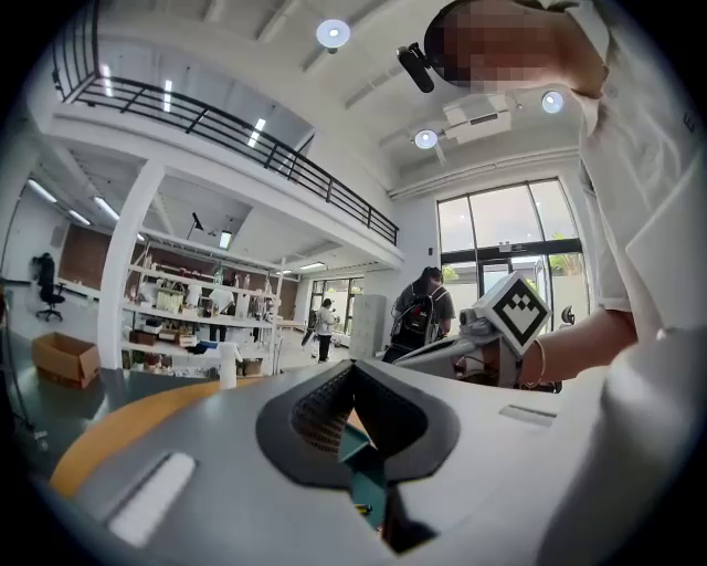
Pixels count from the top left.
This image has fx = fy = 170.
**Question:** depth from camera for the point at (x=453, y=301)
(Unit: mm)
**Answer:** ~3769 mm

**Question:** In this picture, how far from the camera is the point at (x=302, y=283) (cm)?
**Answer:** ~616.3 cm

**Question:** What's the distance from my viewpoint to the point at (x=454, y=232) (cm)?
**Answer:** ~402.6 cm

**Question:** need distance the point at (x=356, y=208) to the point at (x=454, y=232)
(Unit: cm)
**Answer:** ~271.1 cm

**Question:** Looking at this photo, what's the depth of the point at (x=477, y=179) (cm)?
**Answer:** ~347.2 cm

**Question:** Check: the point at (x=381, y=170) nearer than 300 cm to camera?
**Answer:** no

